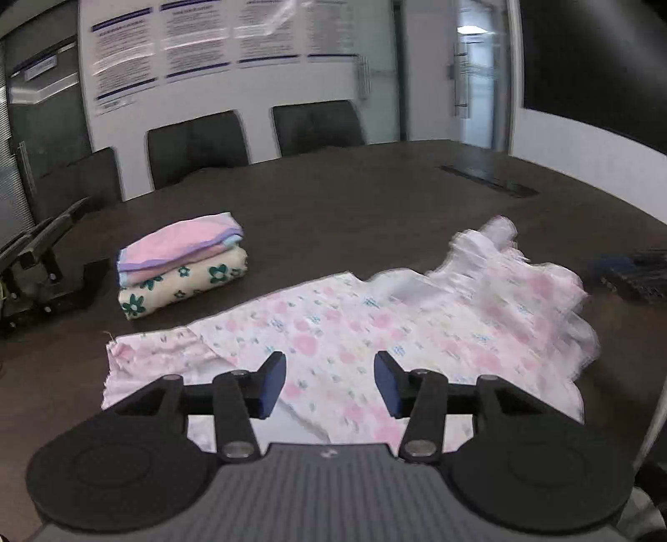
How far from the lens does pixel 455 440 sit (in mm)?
192

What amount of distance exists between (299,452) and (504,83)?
4064mm

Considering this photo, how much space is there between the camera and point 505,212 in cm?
55.0

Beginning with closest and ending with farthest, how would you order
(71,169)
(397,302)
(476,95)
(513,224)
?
(397,302), (513,224), (71,169), (476,95)

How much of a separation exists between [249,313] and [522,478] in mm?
305

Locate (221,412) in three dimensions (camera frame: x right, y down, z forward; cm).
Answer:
(-2.9, 3.4, 7.4)

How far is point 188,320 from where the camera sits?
34.5 cm

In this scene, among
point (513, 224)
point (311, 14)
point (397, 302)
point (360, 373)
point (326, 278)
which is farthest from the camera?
point (311, 14)

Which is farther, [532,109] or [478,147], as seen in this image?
[532,109]

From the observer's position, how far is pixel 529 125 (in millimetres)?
1946

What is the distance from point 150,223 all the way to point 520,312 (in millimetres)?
736

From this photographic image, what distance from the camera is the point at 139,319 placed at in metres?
0.35

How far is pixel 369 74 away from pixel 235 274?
3.53 meters

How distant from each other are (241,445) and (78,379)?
0.35 m

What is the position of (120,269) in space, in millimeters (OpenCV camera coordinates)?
(-258, -18, 323)

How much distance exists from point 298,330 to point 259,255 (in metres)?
0.19

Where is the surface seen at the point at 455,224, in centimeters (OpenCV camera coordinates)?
(21.3, -10.1, 50.6)

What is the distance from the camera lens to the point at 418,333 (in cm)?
29.7

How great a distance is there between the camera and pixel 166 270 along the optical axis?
346 millimetres

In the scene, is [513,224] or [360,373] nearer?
[360,373]

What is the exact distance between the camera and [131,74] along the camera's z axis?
6.432 feet

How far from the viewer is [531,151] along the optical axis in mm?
2016

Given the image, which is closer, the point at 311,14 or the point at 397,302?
the point at 397,302
